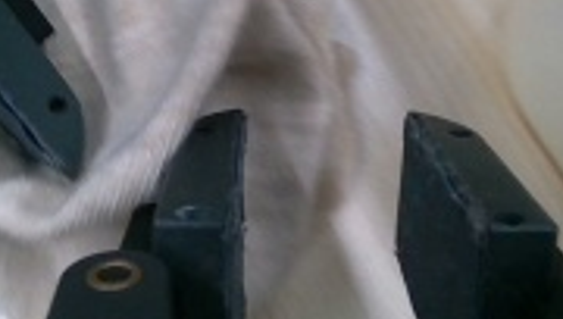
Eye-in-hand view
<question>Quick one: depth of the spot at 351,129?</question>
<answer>Depth: 5.4 in.</answer>
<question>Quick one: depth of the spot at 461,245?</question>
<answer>Depth: 2.9 in.</answer>
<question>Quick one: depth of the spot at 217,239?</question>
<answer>Depth: 2.6 in.</answer>
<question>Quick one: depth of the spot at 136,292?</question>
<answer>Depth: 2.4 in.</answer>
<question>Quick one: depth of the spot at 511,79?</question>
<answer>Depth: 5.4 in.</answer>
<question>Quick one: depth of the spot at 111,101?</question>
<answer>Depth: 3.5 in.</answer>
